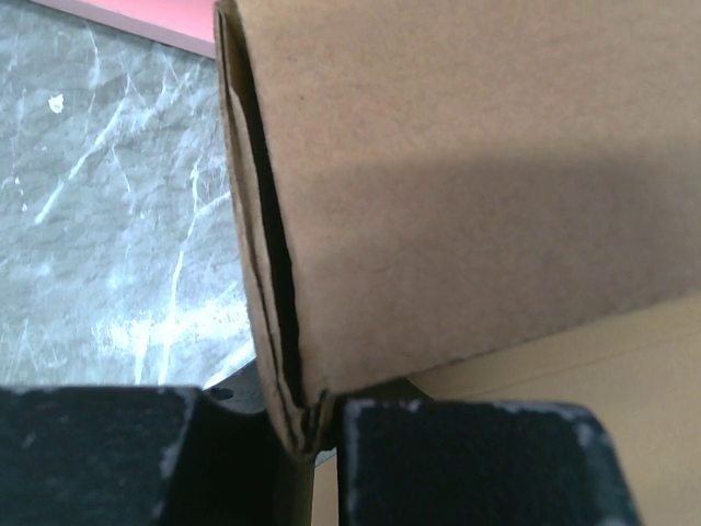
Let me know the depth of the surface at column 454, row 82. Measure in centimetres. Roughly 7.1 cm from the viewpoint.
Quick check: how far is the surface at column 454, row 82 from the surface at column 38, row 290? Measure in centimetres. Around 23.6 cm, point to point.
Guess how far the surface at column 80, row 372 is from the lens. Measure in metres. Looks like 0.215 m.
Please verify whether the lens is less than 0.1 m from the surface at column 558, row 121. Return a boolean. true
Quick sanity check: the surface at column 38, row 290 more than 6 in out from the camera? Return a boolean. true
